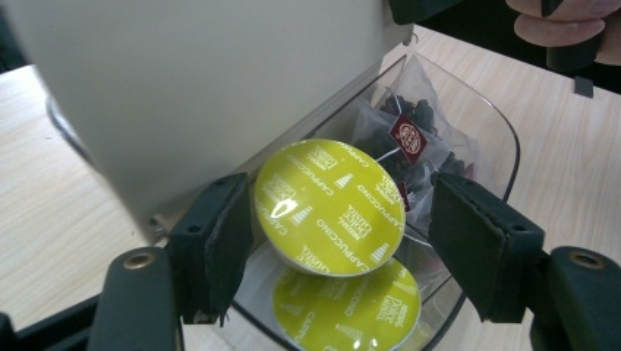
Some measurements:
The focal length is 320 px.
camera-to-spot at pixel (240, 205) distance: 8 cm
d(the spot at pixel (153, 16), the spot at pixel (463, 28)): 55 cm
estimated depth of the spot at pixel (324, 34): 11 cm
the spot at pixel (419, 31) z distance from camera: 47 cm
